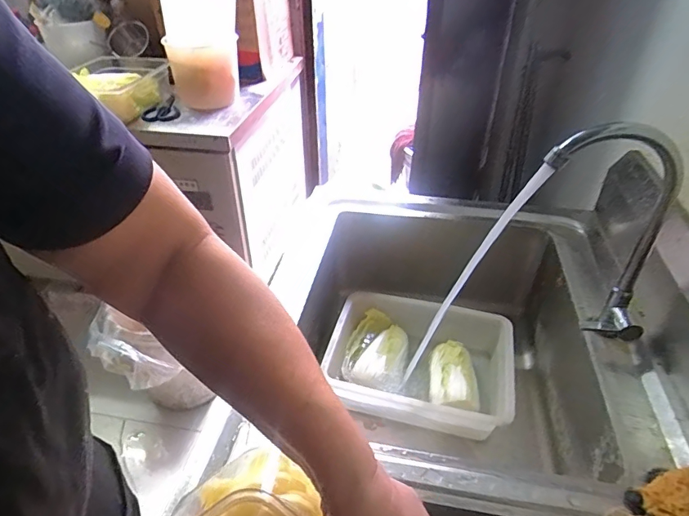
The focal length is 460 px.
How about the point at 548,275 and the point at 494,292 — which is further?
the point at 494,292

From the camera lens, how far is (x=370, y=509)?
26.6 centimetres

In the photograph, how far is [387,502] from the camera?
0.272 meters

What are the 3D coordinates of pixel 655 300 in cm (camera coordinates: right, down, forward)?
(46.2, 6.3, 68.7)

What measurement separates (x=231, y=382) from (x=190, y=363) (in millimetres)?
43

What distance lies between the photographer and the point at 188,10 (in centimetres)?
132.9

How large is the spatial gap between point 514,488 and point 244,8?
1.564 metres

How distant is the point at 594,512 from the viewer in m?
0.454

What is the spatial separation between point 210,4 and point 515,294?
3.841ft

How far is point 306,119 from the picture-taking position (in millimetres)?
2173

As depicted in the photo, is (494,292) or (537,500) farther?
(494,292)

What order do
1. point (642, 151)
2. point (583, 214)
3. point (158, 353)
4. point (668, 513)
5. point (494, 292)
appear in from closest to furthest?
1. point (668, 513)
2. point (642, 151)
3. point (583, 214)
4. point (494, 292)
5. point (158, 353)

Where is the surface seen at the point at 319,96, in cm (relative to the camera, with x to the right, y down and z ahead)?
(-11.7, -74.1, 211.9)

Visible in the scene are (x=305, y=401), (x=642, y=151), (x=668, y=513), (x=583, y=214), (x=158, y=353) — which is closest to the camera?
(x=305, y=401)

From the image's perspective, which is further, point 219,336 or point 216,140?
point 216,140

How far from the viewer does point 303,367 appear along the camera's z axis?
287 mm

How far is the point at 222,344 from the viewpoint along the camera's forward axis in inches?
11.38

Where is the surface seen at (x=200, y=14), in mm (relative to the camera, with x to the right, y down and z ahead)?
(-418, -707, 1336)

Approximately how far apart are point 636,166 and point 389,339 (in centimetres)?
52.8

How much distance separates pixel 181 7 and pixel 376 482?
1437 millimetres

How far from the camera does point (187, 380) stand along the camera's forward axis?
149.6 cm

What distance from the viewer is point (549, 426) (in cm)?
76.3

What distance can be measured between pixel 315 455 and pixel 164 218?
0.171 m
